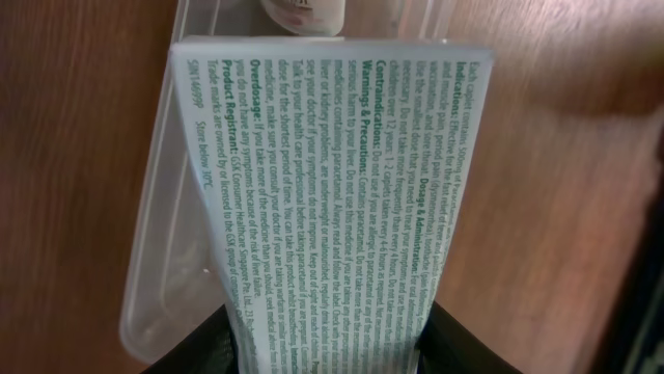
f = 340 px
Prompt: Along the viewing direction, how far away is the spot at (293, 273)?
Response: 6.8 centimetres

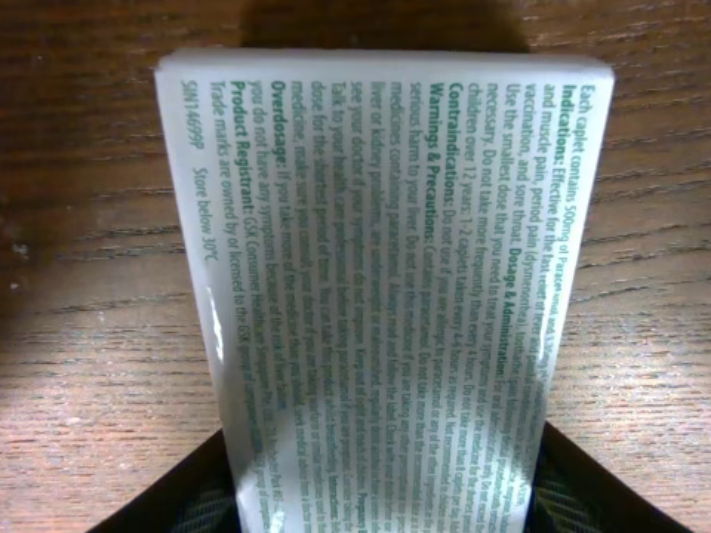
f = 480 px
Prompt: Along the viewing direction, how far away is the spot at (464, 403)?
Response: 6.9 centimetres

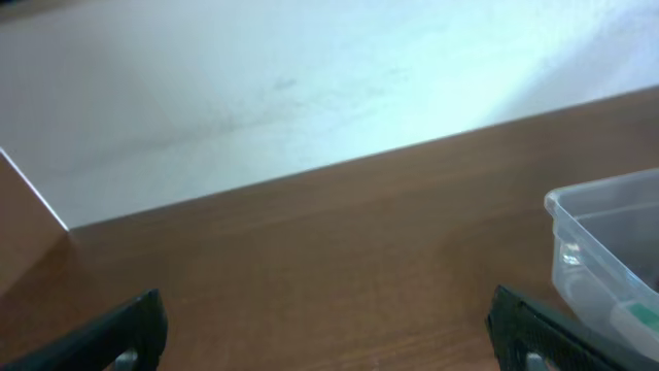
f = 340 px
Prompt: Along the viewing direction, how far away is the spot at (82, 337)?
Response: 6.6 centimetres

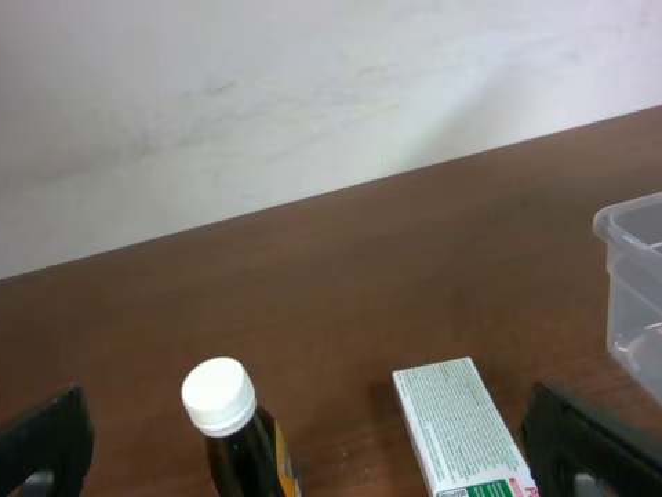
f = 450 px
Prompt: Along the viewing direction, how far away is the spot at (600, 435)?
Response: 7.3 centimetres

